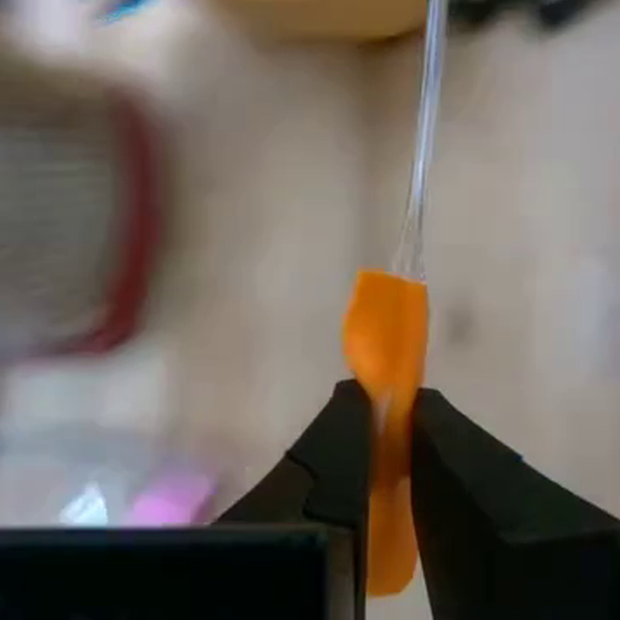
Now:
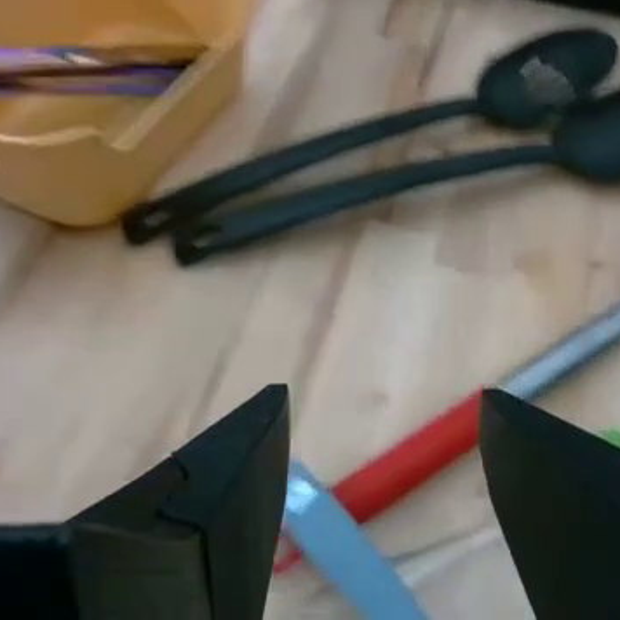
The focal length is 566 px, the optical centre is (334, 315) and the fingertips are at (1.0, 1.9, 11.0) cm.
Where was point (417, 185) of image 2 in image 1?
out of view
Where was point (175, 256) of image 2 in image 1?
[533, 22]
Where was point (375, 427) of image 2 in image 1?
out of view
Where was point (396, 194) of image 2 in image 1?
out of view
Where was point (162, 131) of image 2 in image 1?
out of view
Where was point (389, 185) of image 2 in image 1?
out of view
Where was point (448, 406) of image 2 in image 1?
out of view
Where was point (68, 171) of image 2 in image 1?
out of view
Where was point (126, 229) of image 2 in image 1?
[453, 14]
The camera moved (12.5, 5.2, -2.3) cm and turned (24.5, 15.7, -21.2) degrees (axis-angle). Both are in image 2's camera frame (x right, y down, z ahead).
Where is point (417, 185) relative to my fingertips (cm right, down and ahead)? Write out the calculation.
Match in image 1: out of view, so can't triangulate
Estimated depth ≈ 35.1 cm
Right of the camera = (x - centre x) * depth / focal length = (417 - 334) * 35.1 / 566 = 5.1 cm
Down from the camera = (y - centre y) * depth / focal length = (185 - 315) * 35.1 / 566 = -8.1 cm
From the fingertips = (right, down, depth) - fingertips = (5.1, -8.1, 35.1) - (1.0, 1.9, 11.0) = (4.1, -10.0, 24.1) cm
Would closing now pinch that exact spot? no
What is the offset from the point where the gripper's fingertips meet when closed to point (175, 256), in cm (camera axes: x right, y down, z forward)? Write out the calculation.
Match in image 1: (533, 22)
Lens distortion: small
Without the rotation = (533, 22) rotated by (-24.5, -15.7, 21.2) degrees = (398, 342)
Shift in x = 398 - 175 = 223 px
Pixels from centre = 398 - 334 = 64 px
Depth = (focal length * move right - pixels from centre * move ahead) / shift = (566 * 12.5 - 64 * (-2.3)) / 223 = (7075 - (-147.2)) / 223 = 7222.2 / 223 = 32.4 cm
Right of the camera = (x - centre x) * depth / focal length = (175 - 334) * 32.4 / 566 = -9.1 cm
Down from the camera = (y - centre y) * depth / focal length = (256 - 315) * 32.4 / 566 = -3.4 cm
From the fingertips = (right, down, depth) - fingertips = (-9.1, -3.4, 32.4) - (1.0, 1.9, 11.0) = (-10.1, -5.3, 21.4) cm
Would closing now pinch that exact spot? no
